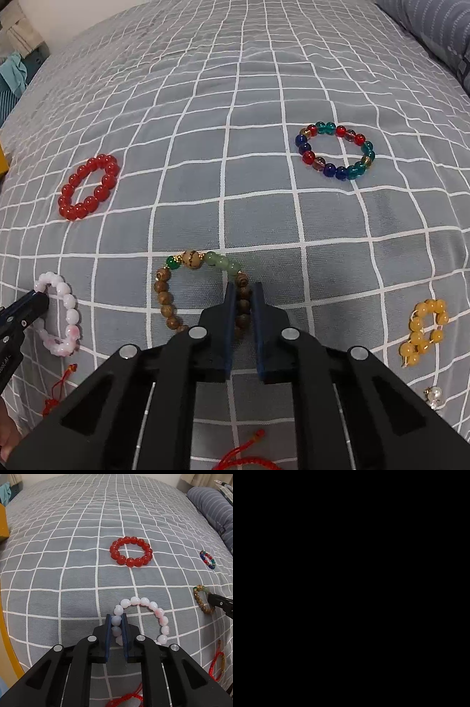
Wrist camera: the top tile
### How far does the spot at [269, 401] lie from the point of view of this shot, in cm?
10.2 cm

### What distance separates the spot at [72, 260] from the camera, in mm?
149 mm

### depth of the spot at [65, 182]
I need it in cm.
19.1 cm

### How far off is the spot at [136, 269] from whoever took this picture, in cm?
13.9 cm

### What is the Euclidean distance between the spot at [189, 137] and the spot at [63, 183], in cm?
15.8 cm

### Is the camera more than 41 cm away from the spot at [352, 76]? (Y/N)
N

